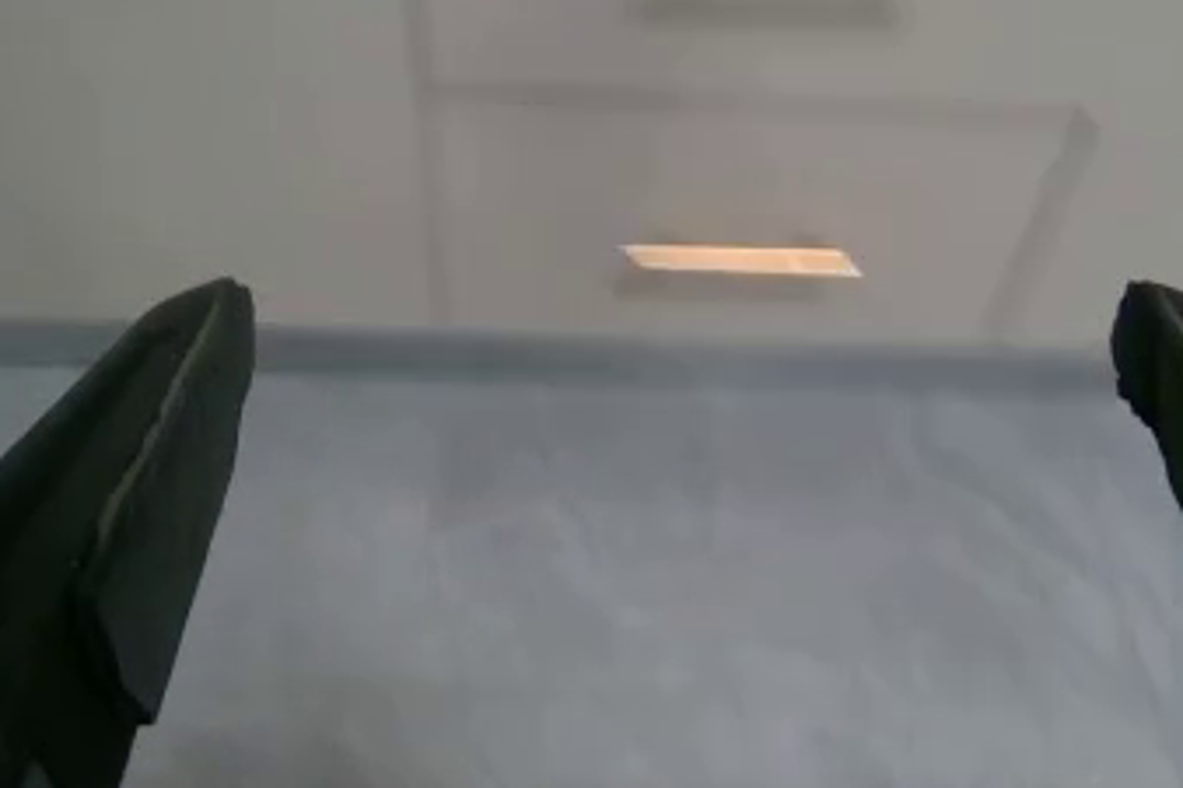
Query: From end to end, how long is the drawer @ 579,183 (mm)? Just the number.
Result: 371
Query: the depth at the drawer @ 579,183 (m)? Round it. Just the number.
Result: 0.70
